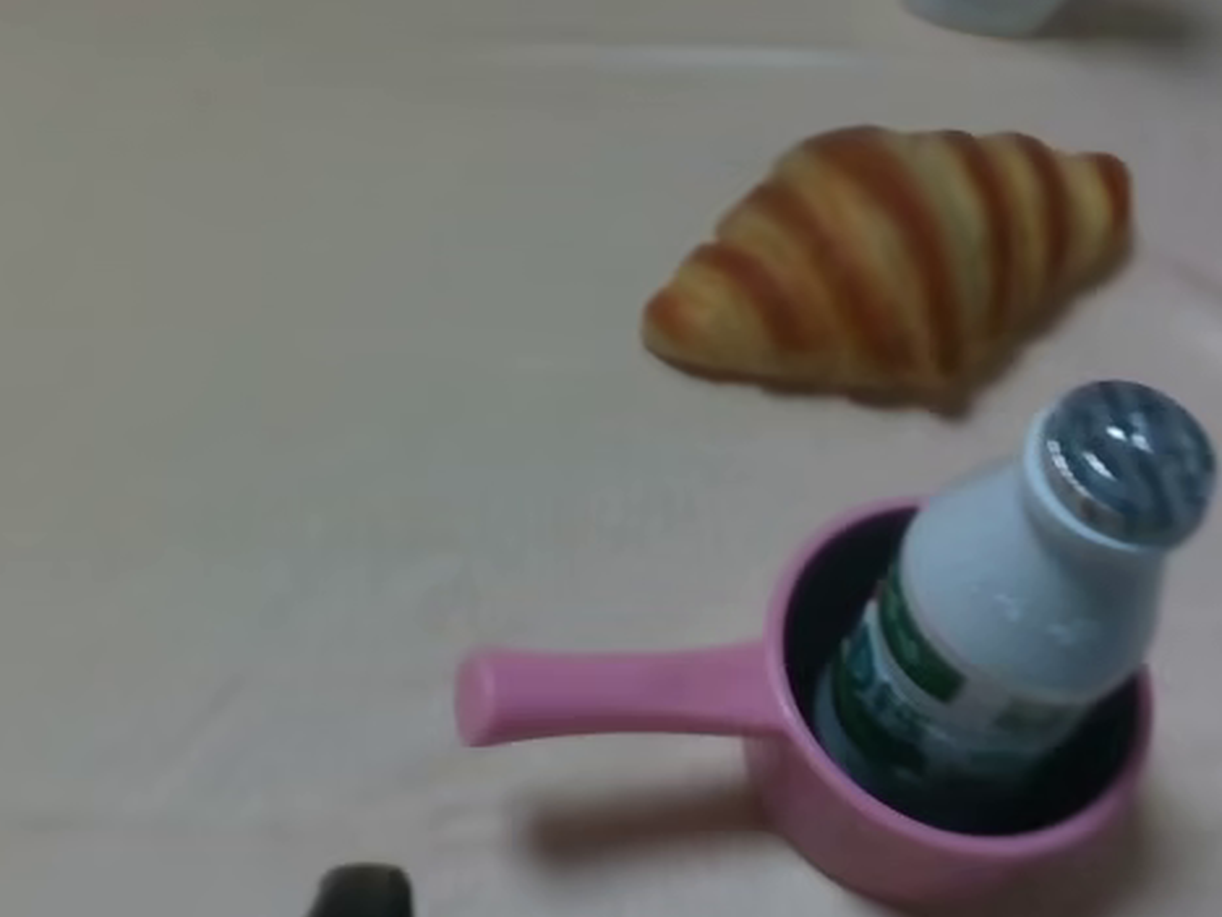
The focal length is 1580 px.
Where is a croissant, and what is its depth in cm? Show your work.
Pixel: (889, 259)
Edges: (880, 396), (893, 130)
Apparent size = √((893 - 880)² + (396 - 130)²) = 266 px
Actual size ≈ 7.2 cm
Distance = focal length × actual size / apparent size = 1580 × 7.2 / 266 = 42.8 cm
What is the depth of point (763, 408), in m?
0.438
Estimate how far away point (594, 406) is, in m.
0.439
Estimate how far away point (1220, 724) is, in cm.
39.7
